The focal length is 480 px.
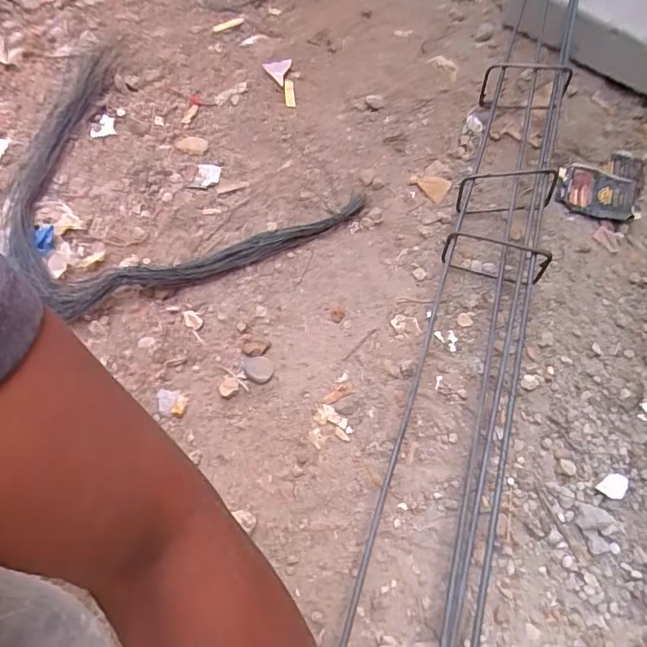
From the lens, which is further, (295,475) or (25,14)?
(25,14)

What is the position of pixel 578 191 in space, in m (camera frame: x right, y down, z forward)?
(0.338, -0.175, 0.639)

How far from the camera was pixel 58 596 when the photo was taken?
426 millimetres

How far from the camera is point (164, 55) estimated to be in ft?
2.491

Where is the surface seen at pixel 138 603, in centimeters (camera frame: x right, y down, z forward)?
(-8.0, 12.1, 20.8)

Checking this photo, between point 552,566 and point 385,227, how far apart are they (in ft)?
1.392

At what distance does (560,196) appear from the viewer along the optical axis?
2.093ft

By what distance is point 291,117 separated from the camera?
27.63 inches

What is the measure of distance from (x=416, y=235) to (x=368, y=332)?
15.1cm

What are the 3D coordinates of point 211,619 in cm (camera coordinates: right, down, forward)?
(-4.7, 12.4, 20.3)

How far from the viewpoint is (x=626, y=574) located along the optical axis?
0.466 meters

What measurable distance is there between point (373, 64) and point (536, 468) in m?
0.601

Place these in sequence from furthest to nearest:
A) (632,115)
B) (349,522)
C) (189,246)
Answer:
(632,115)
(189,246)
(349,522)

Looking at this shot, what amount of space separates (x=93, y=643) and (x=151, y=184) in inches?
20.59

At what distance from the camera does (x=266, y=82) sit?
0.727m

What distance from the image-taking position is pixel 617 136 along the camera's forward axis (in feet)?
2.245

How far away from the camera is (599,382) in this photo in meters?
0.547

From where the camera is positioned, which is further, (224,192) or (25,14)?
(25,14)

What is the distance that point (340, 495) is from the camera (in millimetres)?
496

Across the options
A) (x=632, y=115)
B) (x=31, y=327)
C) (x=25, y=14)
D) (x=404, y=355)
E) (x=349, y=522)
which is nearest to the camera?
(x=31, y=327)

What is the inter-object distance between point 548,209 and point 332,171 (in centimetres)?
28.9

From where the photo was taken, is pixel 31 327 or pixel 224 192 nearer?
pixel 31 327

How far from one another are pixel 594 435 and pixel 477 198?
32.6 centimetres
